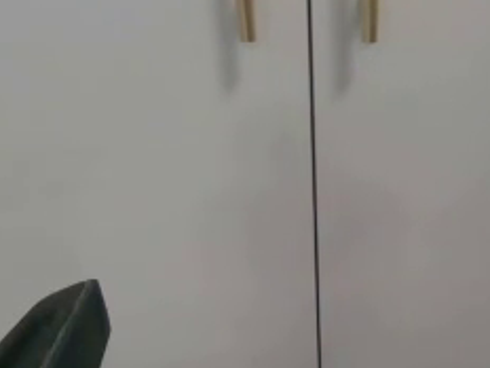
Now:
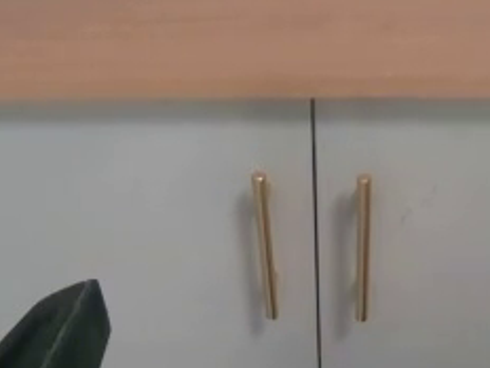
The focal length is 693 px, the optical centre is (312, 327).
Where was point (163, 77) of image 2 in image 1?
out of view
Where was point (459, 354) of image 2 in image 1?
out of view
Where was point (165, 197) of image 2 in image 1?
out of view
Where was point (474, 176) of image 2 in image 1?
out of view
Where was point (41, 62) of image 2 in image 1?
out of view
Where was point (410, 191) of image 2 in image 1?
out of view
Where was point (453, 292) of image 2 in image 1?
out of view
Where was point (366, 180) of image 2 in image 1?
out of view
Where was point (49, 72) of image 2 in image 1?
out of view
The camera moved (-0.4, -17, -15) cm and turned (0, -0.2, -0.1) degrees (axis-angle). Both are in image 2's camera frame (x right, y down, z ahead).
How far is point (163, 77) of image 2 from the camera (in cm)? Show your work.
Same point in image 1: out of view, so can't triangulate
Depth by eye ≈ 45.0 cm
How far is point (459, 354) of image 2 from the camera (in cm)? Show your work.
Same point in image 1: out of view, so can't triangulate
Depth by eye ≈ 64.0 cm
